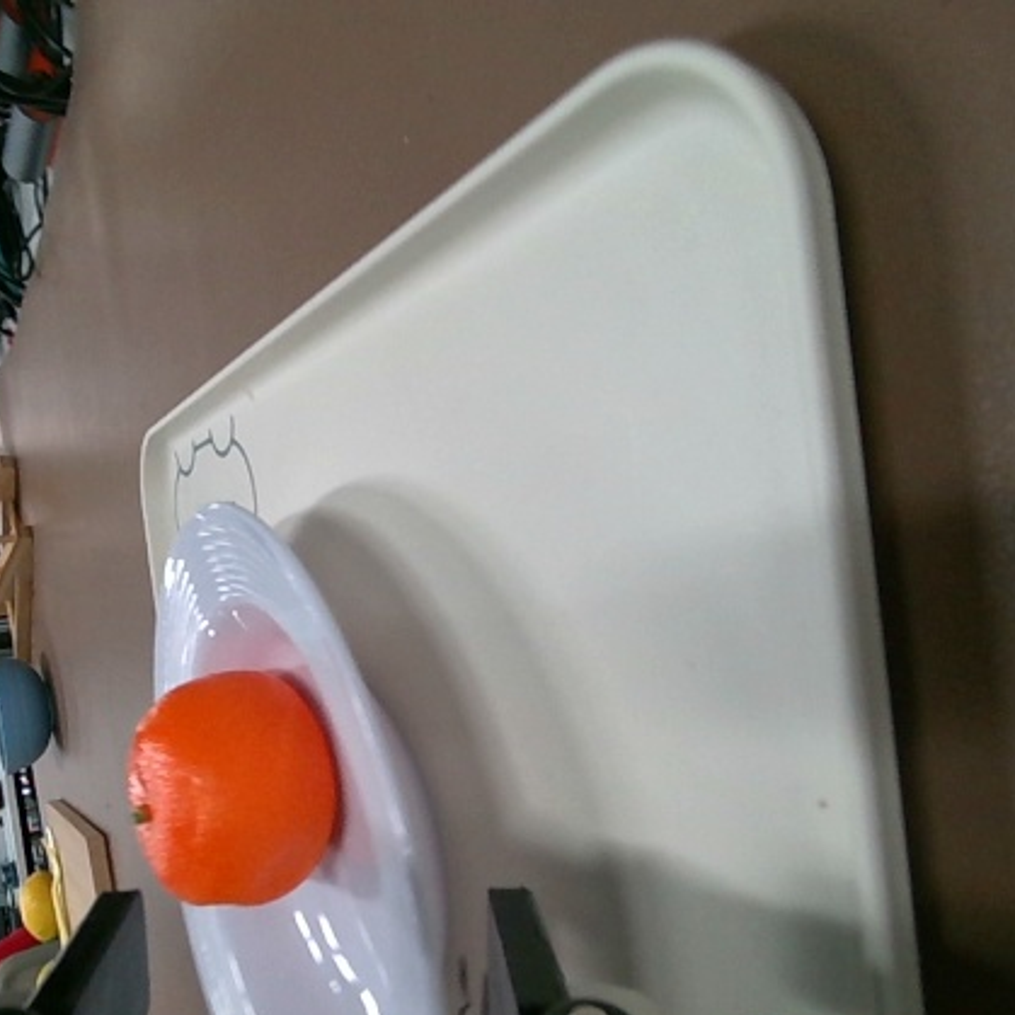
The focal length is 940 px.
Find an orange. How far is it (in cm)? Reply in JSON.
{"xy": [233, 781], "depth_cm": 27.9}
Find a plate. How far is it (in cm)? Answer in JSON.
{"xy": [318, 979], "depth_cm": 32.7}
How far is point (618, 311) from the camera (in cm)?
16.6
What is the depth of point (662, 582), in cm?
16.5
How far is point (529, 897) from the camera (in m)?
0.149
